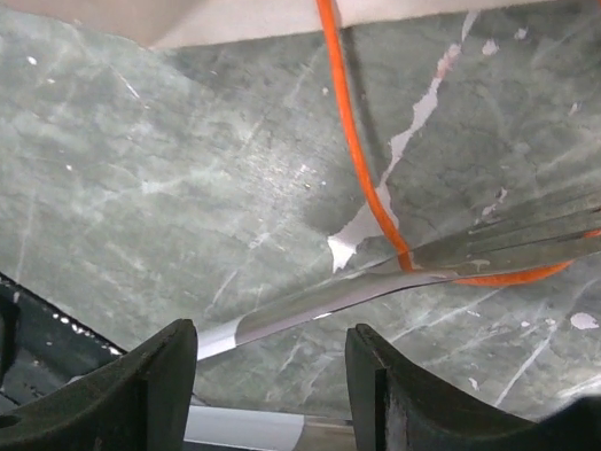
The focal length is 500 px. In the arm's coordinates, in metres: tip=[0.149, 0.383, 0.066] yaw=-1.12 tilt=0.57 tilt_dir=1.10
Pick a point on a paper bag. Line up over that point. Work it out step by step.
Paper bag: at (164, 22)
Going straight down, the gripper lands at: (327, 265)
Gap right in the image ~ -0.053 m
Gap up in the image ~ 0.087 m
Image right, in the arm's axes = (cos(yaw), sin(yaw)) = (cos(-1.12), sin(-1.12)) = (0.436, -0.900)
Image up, in the arm's axes = (-sin(yaw), cos(yaw)) = (0.900, 0.436)
Move = gap right * image right + gap up * image up = -0.053 * (0.436, -0.900) + 0.087 * (0.900, 0.436) = (0.055, 0.086) m
Goal = tip + move = (0.149, 0.383) + (0.055, 0.086) = (0.204, 0.469) m
Distance to move = sqrt(0.055**2 + 0.086**2) = 0.102 m
Lined up before the move (within 0.02 m)? 0.102 >= 0.02, so no
